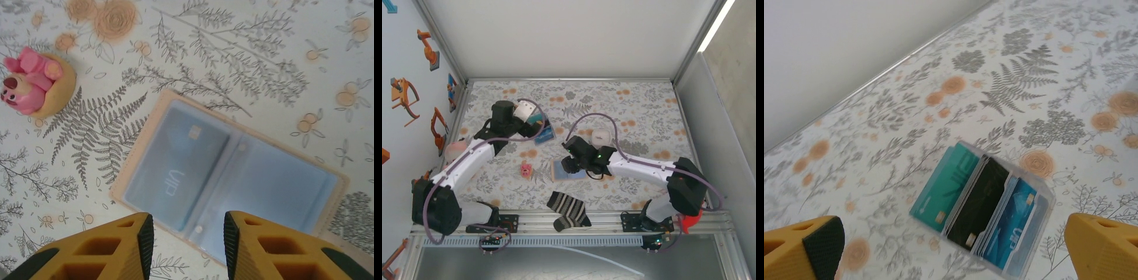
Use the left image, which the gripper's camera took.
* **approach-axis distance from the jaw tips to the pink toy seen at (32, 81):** 12 cm
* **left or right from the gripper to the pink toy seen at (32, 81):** left
